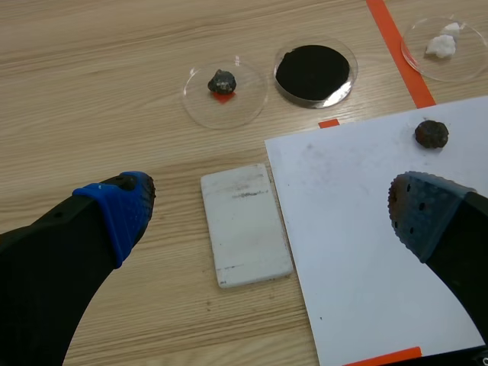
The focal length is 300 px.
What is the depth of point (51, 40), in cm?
37.2
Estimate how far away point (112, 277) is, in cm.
26.1
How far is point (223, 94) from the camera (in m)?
0.320
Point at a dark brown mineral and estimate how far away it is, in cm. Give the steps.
Position in the image: (431, 133)
Edge pixels: (431, 120), (431, 148)
Size in the image = 148 − 120 = 28 px
True size ≈ 2.5 cm
Distance from the camera = focal length × true size ÷ size in the image = 300 × 2.5 ÷ 28 = 26.8 cm
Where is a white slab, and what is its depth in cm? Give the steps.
Position in the image: (249, 247)
Edge pixels: (235, 169), (256, 281)
Size in the image = √((256 − 235)² + (281 − 169)²) = 114 px
True size ≈ 10.1 cm
Distance from the camera = focal length × true size ÷ size in the image = 300 × 10.1 ÷ 114 = 26.6 cm
